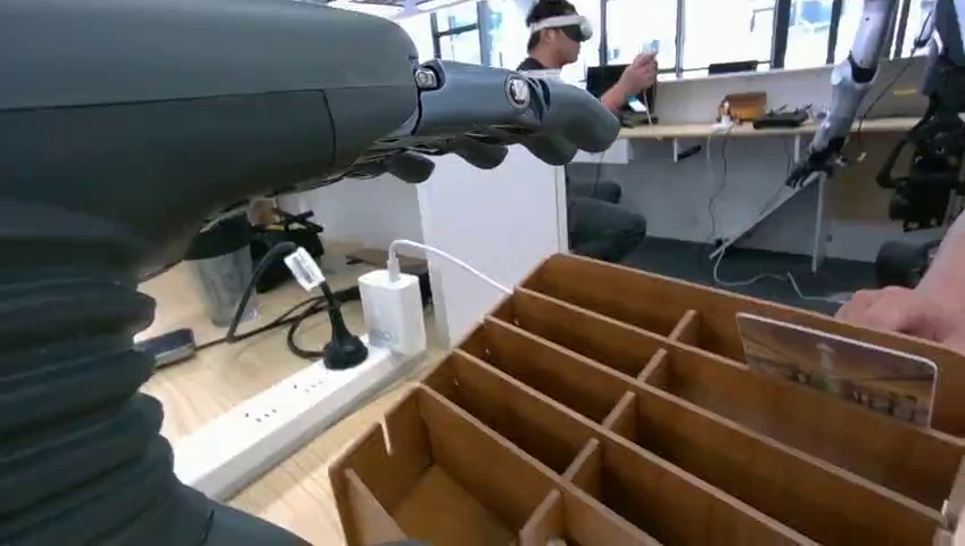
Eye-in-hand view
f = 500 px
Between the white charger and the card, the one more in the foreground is the card.
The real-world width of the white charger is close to 5.4 cm.
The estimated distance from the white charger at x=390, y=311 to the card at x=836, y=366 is 31.3 cm.
